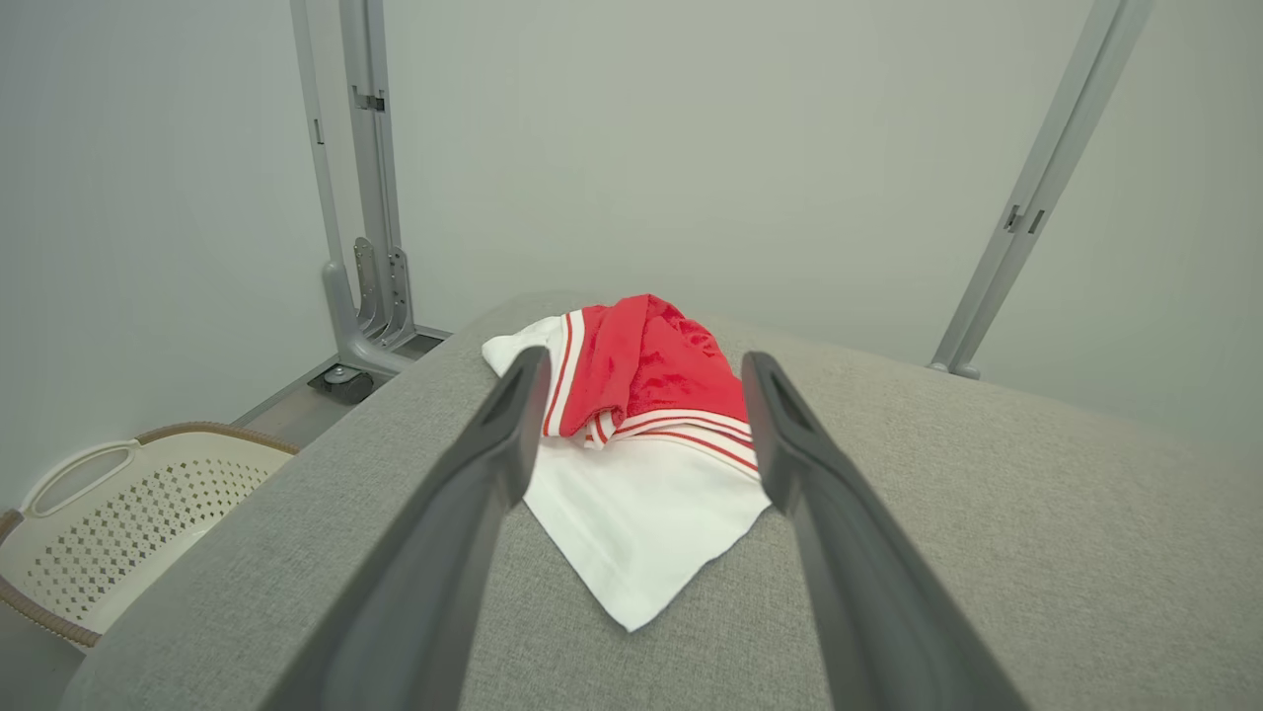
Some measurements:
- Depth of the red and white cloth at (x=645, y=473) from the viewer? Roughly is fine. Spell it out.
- Twenty-eight centimetres
